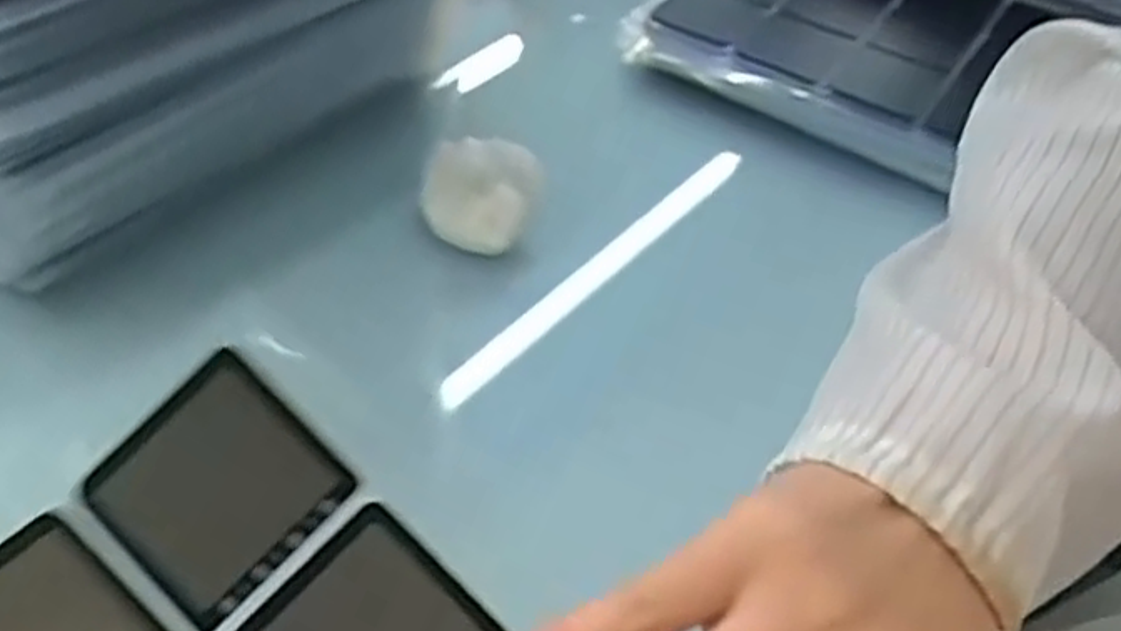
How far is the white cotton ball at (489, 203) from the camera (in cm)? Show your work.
Endpoints: (419, 196), (538, 196)
Real size ≈ 5.4 cm
Size in pixels = 538 − 419 = 119 px
Focal length ≈ 1060 px
Distance from the camera = focal length × real size / size in pixels = 1060 × 5.4 / 119 = 48.1 cm
